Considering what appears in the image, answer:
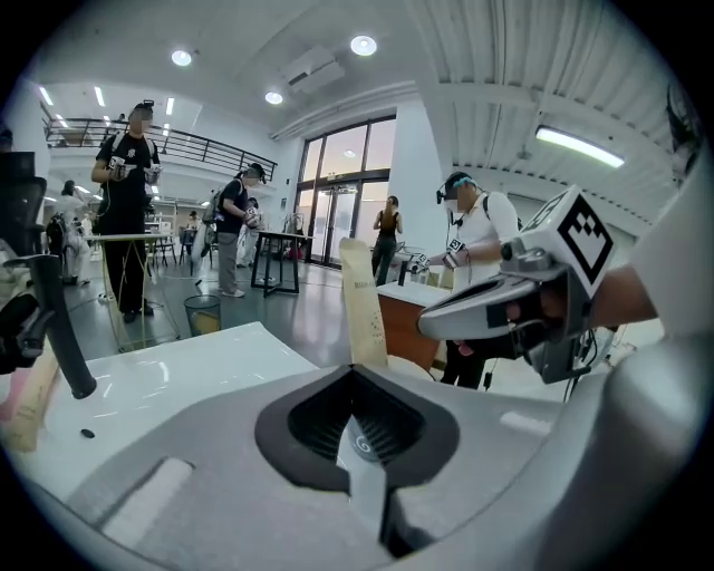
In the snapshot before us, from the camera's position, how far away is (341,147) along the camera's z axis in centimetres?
419.3

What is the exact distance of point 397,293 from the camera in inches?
36.57

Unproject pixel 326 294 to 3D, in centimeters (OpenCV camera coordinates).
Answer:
(-39.0, 17.3, 232.3)

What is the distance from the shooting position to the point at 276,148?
4830 mm

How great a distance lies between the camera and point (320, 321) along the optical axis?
150.4 cm

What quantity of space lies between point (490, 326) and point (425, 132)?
14.450 feet

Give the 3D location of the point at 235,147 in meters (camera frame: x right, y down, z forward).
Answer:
(-3.718, -4.253, 3.789)

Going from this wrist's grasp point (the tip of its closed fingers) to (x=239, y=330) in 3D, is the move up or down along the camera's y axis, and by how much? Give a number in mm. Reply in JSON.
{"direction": "down", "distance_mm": 49}

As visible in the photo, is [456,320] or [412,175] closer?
[456,320]

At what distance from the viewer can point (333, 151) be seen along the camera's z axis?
434.9cm

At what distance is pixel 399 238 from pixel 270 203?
4657 mm

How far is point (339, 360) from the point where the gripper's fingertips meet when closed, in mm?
1012

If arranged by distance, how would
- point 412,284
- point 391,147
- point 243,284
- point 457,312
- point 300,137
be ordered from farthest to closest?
point 300,137
point 391,147
point 243,284
point 412,284
point 457,312

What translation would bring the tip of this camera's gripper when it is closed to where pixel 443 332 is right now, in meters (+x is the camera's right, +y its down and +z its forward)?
(0.067, -0.011, 0.019)

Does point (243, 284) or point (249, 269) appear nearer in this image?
point (243, 284)

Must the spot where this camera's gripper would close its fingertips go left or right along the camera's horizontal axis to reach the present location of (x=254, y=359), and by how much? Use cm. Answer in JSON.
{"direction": "left", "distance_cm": 17.6}

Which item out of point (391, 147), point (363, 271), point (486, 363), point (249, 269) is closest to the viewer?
point (363, 271)

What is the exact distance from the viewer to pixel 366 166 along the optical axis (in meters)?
3.867

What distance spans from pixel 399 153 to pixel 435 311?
4.201 metres

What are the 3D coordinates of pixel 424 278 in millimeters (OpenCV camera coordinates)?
(1301, -81, 2990)

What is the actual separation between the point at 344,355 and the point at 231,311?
1.081 meters

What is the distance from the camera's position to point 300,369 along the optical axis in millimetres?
250

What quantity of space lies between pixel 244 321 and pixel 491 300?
59.70 inches

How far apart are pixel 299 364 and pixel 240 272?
3015 mm

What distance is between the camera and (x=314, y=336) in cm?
124.3

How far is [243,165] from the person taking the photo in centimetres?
421.4
